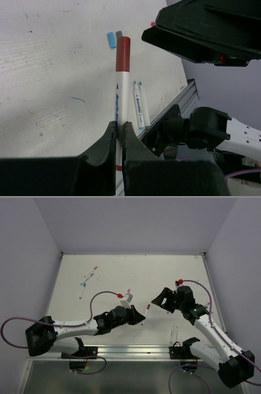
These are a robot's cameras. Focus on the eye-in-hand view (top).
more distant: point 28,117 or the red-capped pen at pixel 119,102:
point 28,117
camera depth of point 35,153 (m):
0.208
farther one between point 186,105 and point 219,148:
point 186,105
